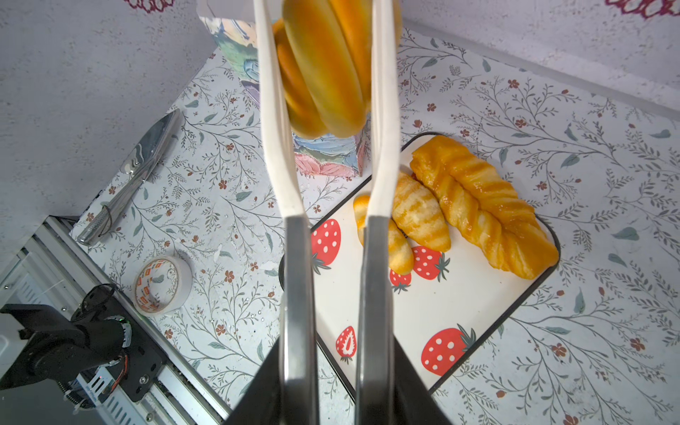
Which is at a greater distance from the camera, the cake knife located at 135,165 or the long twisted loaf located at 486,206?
cake knife
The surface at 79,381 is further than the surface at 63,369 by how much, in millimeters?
104
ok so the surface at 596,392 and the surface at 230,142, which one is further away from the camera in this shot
surface at 230,142
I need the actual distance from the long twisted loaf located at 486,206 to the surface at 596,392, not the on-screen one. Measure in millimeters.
247
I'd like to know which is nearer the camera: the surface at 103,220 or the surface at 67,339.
surface at 67,339
